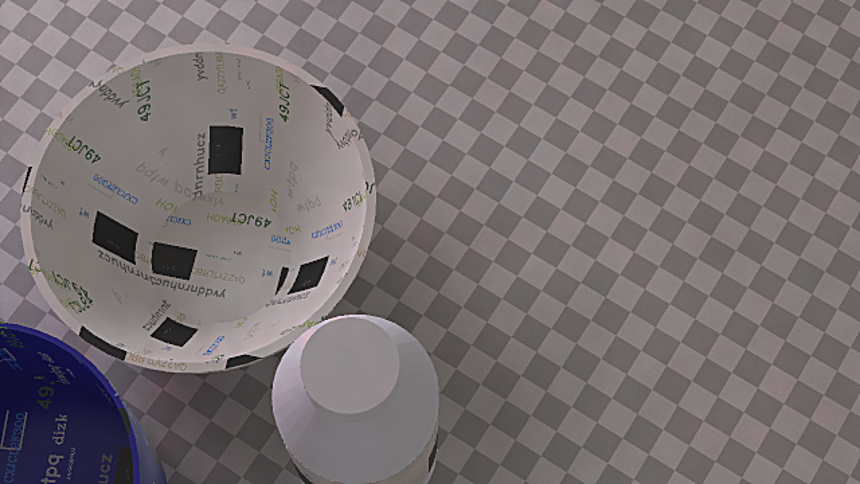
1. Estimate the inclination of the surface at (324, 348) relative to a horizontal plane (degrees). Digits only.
0
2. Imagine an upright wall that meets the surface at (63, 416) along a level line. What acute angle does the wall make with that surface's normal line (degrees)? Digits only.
0
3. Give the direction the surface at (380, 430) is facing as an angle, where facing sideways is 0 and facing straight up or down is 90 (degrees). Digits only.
32
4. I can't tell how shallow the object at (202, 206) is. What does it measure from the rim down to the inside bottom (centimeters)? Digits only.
6
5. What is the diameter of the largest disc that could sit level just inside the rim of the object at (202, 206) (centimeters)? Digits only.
12
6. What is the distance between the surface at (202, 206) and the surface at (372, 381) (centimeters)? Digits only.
17
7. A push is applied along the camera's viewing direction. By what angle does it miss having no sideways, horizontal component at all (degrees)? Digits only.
21
